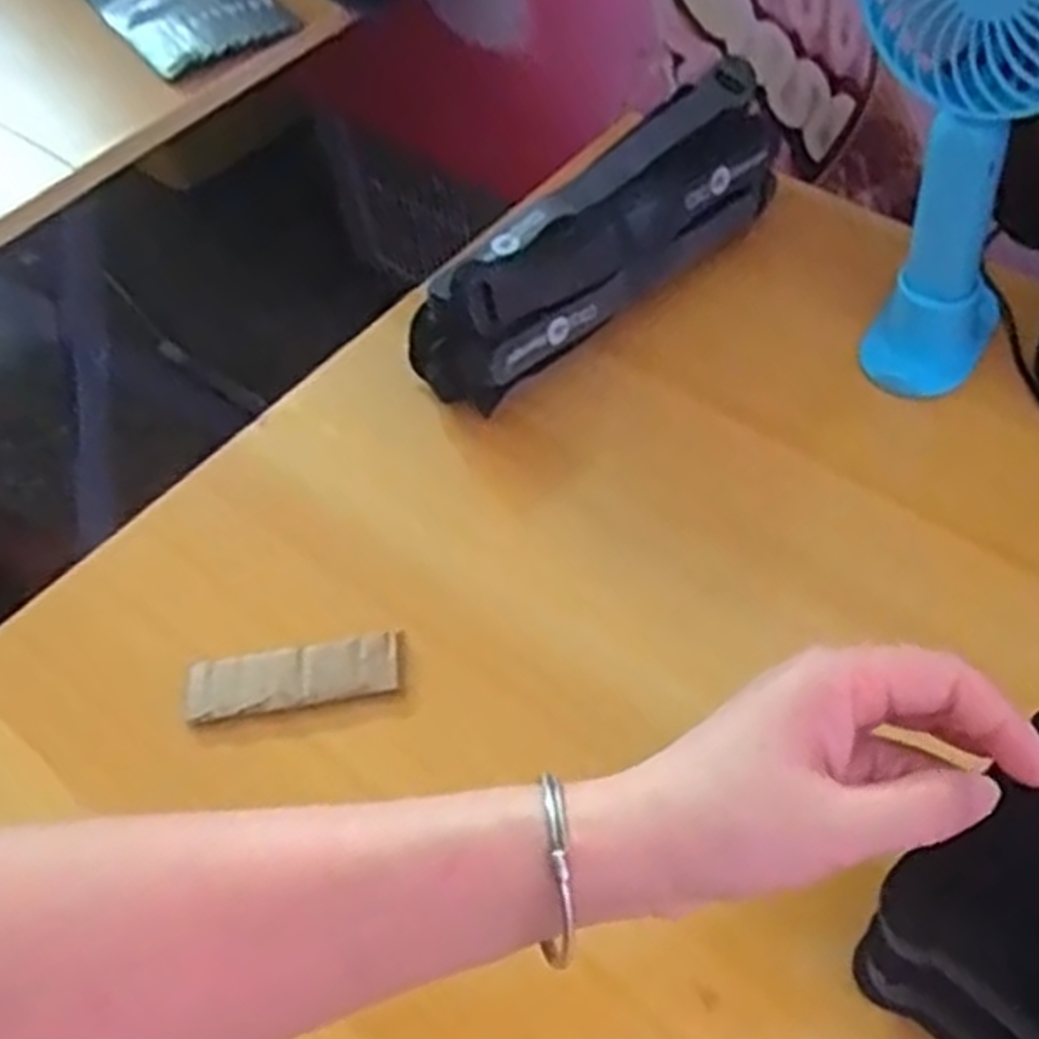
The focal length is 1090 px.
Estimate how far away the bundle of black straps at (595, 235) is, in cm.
51.7
